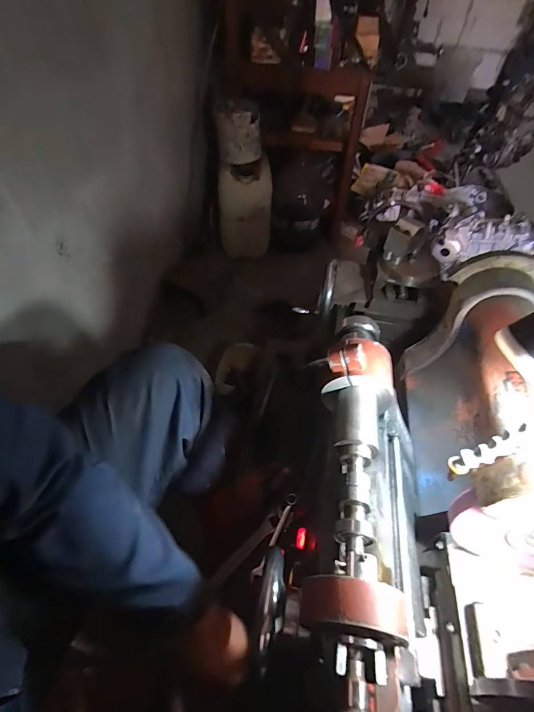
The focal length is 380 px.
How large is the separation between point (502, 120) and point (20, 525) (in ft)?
9.01

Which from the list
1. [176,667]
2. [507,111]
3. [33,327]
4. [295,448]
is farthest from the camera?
[507,111]

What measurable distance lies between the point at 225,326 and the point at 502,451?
147.4 cm

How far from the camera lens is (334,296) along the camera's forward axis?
75.8cm

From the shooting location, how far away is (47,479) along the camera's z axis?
333 millimetres

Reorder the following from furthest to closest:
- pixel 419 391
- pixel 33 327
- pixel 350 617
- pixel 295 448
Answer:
pixel 295 448 > pixel 33 327 > pixel 419 391 > pixel 350 617

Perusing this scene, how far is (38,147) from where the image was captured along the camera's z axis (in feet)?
3.43

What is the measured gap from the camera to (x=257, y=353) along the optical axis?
4.313 feet

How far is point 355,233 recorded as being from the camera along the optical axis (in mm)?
2069

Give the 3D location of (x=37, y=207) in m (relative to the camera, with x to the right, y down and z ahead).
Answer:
(-0.679, -0.440, 1.115)

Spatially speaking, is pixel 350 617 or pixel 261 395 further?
pixel 261 395

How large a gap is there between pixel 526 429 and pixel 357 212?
1969 millimetres

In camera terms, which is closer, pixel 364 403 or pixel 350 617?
pixel 350 617

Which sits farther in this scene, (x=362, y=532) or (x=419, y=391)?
(x=419, y=391)

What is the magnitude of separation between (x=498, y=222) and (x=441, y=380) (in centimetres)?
147.0

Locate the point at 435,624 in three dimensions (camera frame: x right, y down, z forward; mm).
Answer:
(187, 298, 419)

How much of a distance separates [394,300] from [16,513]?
657mm

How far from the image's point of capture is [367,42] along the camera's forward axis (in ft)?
4.65

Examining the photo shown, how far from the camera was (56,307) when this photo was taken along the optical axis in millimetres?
891

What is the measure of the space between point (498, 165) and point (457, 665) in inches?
97.66

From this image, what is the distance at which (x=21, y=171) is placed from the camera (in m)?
1.03

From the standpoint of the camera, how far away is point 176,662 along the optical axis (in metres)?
0.38

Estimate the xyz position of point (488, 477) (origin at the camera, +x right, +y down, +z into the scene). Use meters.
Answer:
(0.187, 0.103, 0.319)
